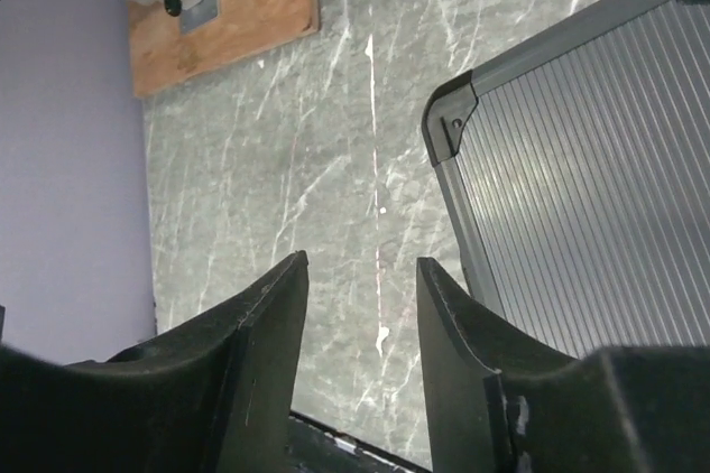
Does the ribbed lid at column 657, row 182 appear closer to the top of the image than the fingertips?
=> yes
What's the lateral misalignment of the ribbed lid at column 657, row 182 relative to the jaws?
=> right: 14.8 cm
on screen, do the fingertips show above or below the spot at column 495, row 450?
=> above
